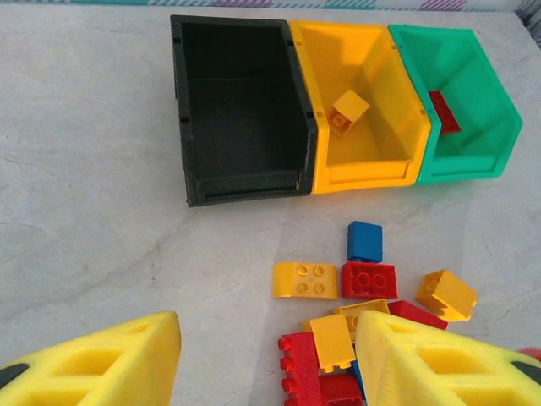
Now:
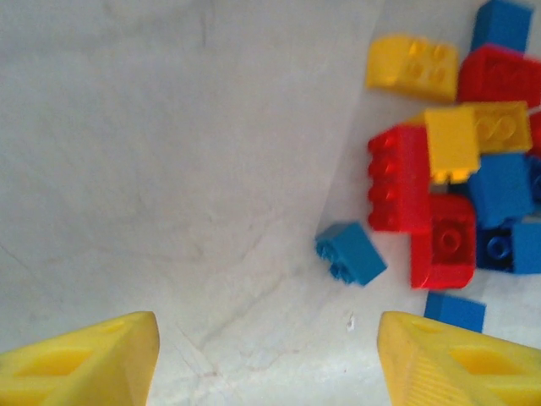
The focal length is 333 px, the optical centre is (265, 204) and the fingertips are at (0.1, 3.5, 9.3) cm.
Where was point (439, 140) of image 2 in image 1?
[322, 342]
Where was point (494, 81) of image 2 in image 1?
[361, 284]
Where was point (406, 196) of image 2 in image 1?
[304, 389]
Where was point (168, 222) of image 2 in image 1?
out of view
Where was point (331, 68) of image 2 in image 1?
[246, 287]
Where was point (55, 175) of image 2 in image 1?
out of view
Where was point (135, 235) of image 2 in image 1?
out of view
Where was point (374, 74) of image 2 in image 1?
[277, 290]
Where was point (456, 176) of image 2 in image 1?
[341, 365]
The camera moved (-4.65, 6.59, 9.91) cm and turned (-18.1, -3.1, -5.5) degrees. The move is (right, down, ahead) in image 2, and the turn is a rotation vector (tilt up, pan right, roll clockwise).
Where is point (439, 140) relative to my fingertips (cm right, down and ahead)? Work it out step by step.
Same point in image 1: (322, 342)
Lens distortion: small
Without the rotation = (322, 342) rotated by (18.1, 3.1, 5.5) degrees = (328, 236)
Shift in x = 328 - 439 = -111 px
Pixels from centre = 328 - 265 = 63 px
Depth = (focal length * move right - pixels from centre * move ahead) / shift = (333 * (-4.65) - 63 * 9.91) / (-111) = (-1548.45 - 624.33) / (-111) = -2172.78 / (-111) = 19.6 cm
Right of the camera = (x - centre x) * depth / focal length = (439 - 265) * 19.6 / 333 = 10.2 cm
Down from the camera = (y - centre y) * depth / focal length = (140 - 204) * 19.6 / 333 = -3.8 cm
From the fingertips = (right, down, depth) - fingertips = (10.2, -3.8, 19.6) - (0.1, 3.5, 9.3) = (10.1, -7.3, 10.3) cm
If I closed now, would that point be between the fingertips? no
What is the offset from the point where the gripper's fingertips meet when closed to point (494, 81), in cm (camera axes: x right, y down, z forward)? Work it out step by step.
Same point in image 1: (361, 284)
Lens distortion: small
Without the rotation = (361, 284) rotated by (18.1, 3.1, 5.5) degrees = (375, 187)
Shift in x = 375 - 494 = -119 px
Pixels from centre = 375 - 265 = 110 px
Depth = (focal length * move right - pixels from centre * move ahead) / shift = (333 * (-4.65) - 110 * 9.91) / (-119) = (-1548.45 - 1090.1) / (-119) = -2638.55 / (-119) = 22.2 cm
Right of the camera: about 15.4 cm
Down from the camera: about -8.3 cm
From the fingertips = (right, down, depth) - fingertips = (15.4, -8.3, 22.2) - (0.1, 3.5, 9.3) = (15.3, -11.8, 12.9) cm
If I closed now, would that point be between the fingertips? no
